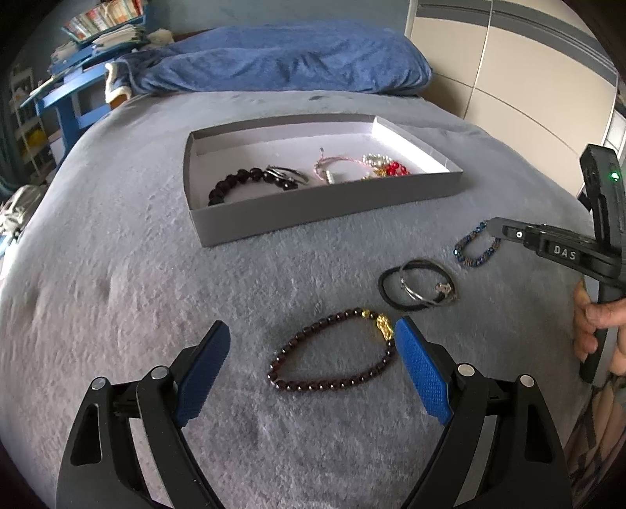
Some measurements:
Q1. whats closer to the camera the gold charm near [385, 327] or the grey shallow box near [324, 211]
Options: the grey shallow box | the gold charm
A1. the gold charm

Q2. Is the blue duvet near [282, 58] or the grey blanket near [117, 274] the nearer one?
Options: the blue duvet | the grey blanket
A2. the grey blanket

Q3. Can you tell me whether point [214, 224] or point [414, 416] is closer to the camera?
Options: point [214, 224] | point [414, 416]
A3. point [414, 416]

Q4. How far back from the lens is point [285, 179]?
Options: 40.9 cm | 21.9 cm
A4. 21.9 cm

Q5. Out of point [367, 274] and point [364, 121], which is closer in?
Options: point [367, 274] | point [364, 121]
A5. point [367, 274]

Q6. distance camera point [270, 106]
Options: 22.1 cm | 66.2 cm | 45.9 cm | 31.9 cm
A6. 45.9 cm

Q7. What depth would a depth sensor at the camera report for point [465, 137]?
Options: 50.8 cm | 89.1 cm | 29.0 cm | 16.5 cm
A7. 50.8 cm

